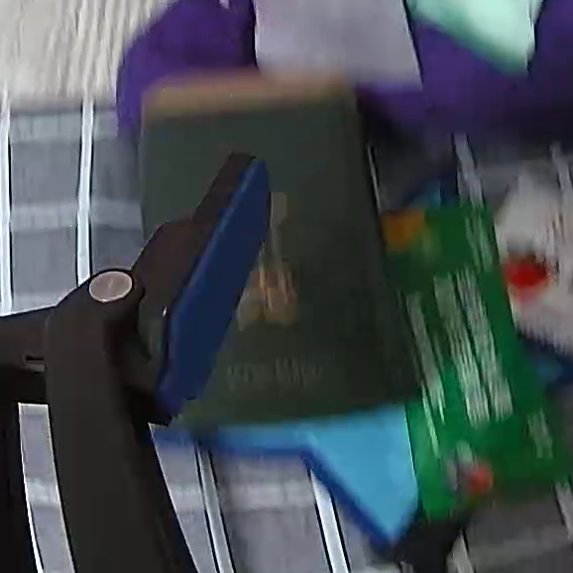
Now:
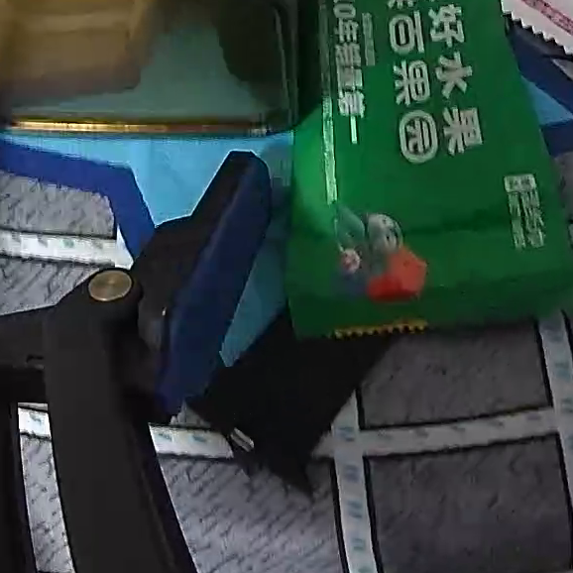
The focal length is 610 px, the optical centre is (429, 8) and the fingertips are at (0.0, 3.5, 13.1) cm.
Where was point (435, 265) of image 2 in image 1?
[496, 470]
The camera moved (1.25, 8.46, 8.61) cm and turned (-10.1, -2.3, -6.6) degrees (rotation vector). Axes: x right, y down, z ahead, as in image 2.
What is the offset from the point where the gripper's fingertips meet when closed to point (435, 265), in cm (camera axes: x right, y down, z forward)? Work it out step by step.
Same point in image 1: (496, 470)
Lens distortion: too large to triangulate
Depth ≈ 10.5 cm
Right of the camera ≈ 0.1 cm
Down from the camera ≈ 4.7 cm
Offset = (right, down, depth) - fingertips = (0.1, 4.7, 10.5) - (0.0, 3.5, 13.1) = (0.1, 1.2, -2.6) cm
Is that point where the fingertips would close? maybe
